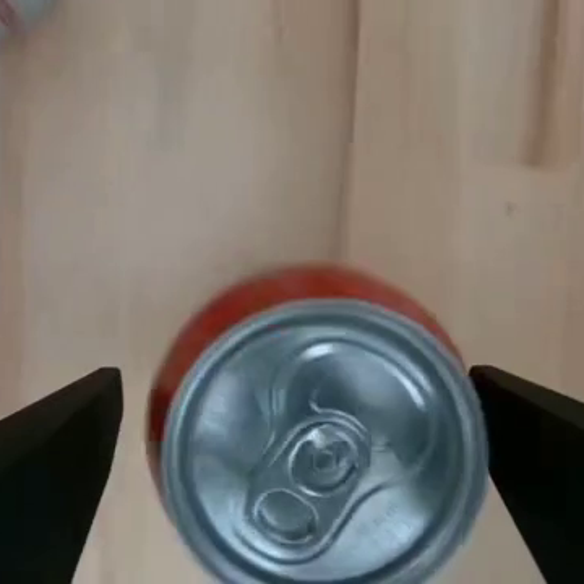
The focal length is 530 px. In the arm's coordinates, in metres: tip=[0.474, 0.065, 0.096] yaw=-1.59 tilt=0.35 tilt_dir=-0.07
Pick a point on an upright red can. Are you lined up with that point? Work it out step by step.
Upright red can: at (302, 430)
Where the gripper would land: (302, 385)
Error right in the image ≈ -0.002 m
Error up in the image ≈ -0.004 m
Image right, in the arm's axes = (cos(yaw), sin(yaw)) = (cos(-1.59), sin(-1.59)) = (-0.019, -1.000)
Image up, in the arm's axes = (-sin(yaw), cos(yaw)) = (1.000, -0.019)
Move = error right * image right + error up * image up = -0.002 * (-0.019, -1.000) + (-0.004) * (1.000, -0.019) = (-0.004, 0.002) m
Target = tip + move = (0.474, 0.065) + (-0.004, 0.002) = (0.470, 0.067) m
Distance to move = sqrt((-0.004)^2 + 0.002^2) = 0.004 m
Lined up (within 0.02 m)? 0.004 < 0.02, so yes
